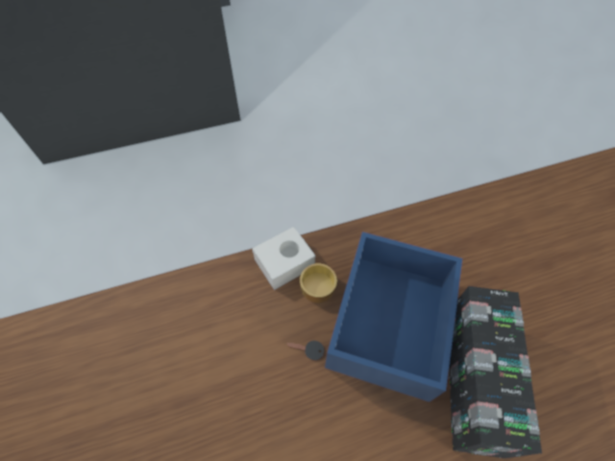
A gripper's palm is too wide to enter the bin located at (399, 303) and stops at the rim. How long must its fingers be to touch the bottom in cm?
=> 6.6 centimetres.
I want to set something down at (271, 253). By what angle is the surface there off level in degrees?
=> 0°.
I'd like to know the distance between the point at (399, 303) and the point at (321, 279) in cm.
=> 12.1 centimetres.
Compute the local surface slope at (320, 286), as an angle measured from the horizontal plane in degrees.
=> 0°.
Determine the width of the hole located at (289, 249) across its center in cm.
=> 3.1 centimetres.
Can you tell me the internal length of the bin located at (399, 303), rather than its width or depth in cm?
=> 16.9 centimetres.
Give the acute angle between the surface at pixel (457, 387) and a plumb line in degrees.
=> 0°.
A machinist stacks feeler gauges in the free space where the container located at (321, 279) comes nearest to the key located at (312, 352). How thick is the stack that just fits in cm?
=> 5.7 centimetres.
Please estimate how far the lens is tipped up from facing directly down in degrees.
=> 32°.
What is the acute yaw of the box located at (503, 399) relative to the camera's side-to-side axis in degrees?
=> 82°.
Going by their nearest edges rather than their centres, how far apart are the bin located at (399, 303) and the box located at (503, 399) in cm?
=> 0.6 centimetres.
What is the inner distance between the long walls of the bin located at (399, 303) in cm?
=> 12.9 centimetres.
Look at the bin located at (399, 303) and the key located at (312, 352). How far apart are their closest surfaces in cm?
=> 0.7 centimetres.
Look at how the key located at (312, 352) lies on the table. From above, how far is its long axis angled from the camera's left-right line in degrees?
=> 5°.
